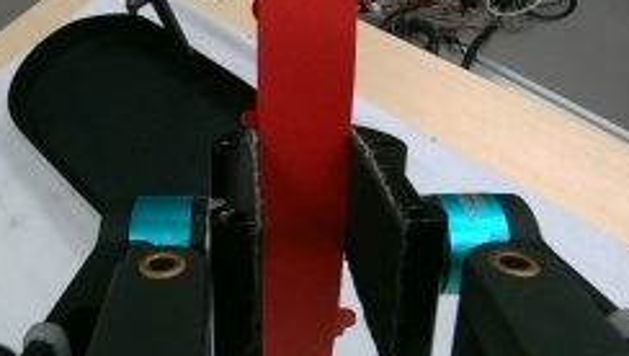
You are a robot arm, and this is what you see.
Estimate the camera's range to the red strap.
9.9 centimetres
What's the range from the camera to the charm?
There isn't a charm in this view.
